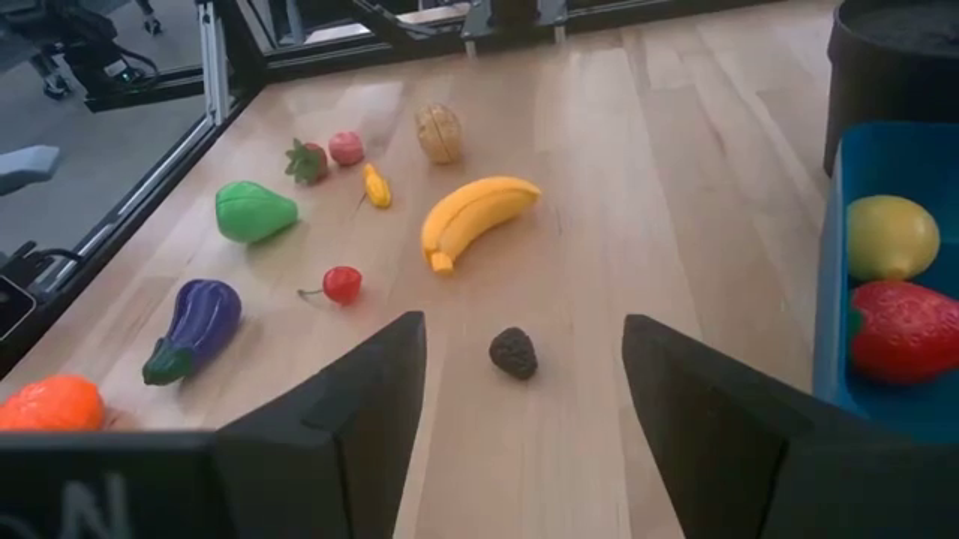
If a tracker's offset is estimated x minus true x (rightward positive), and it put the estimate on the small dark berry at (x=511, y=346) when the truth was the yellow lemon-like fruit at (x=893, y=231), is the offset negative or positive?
Negative
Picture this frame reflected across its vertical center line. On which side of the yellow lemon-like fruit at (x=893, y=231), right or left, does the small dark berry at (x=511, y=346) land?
Right
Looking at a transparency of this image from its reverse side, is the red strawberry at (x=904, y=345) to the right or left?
Left
